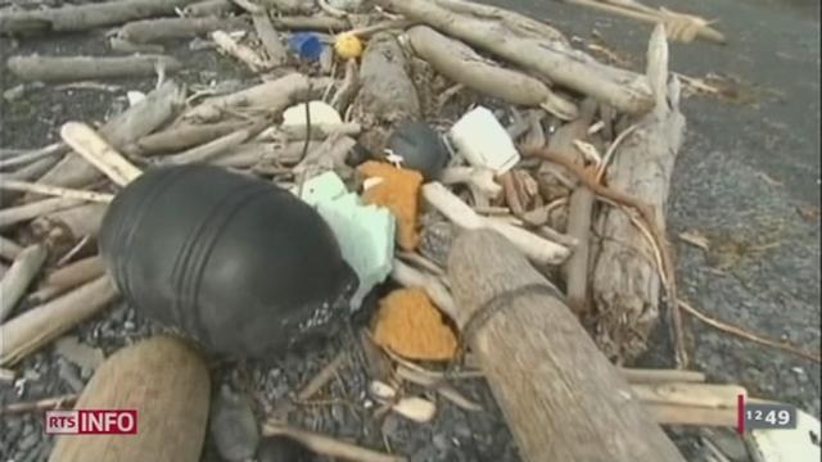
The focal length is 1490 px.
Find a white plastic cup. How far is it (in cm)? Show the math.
Location: (484, 141)
Endpoints: (460, 118), (511, 167)
Size in the image = sqrt((511 - 460)**2 + (167 - 118)**2) = 71 px
Real size ~ 19.3 cm
Distance from the camera = focal length * real size / size in the image = 1490 * 19.3 / 71 = 405.0 cm
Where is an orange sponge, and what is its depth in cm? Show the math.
Location: (396, 198)
Endpoints: (379, 162), (418, 243)
Size in the image = sqrt((418 - 379)**2 + (243 - 162)**2) = 90 px
Real size ~ 23.4 cm
Distance from the camera = focal length * real size / size in the image = 1490 * 23.4 / 90 = 387.4 cm
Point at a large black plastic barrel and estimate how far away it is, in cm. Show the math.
Location: (225, 258)
Endpoints: (107, 214), (346, 304)
Size in the image = sqrt((346 - 107)**2 + (304 - 214)**2) = 255 px
Real size ~ 58.7 cm
Distance from the camera = focal length * real size / size in the image = 1490 * 58.7 / 255 = 343.0 cm
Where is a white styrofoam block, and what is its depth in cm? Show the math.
Location: (355, 230)
Endpoints: (321, 175), (384, 279)
Size in the image = sqrt((384 - 321)**2 + (279 - 175)**2) = 122 px
Real size ~ 30.9 cm
Distance from the camera = focal length * real size / size in the image = 1490 * 30.9 / 122 = 377.4 cm
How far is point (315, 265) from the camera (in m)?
3.447
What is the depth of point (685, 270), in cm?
351.7
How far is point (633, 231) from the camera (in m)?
3.777
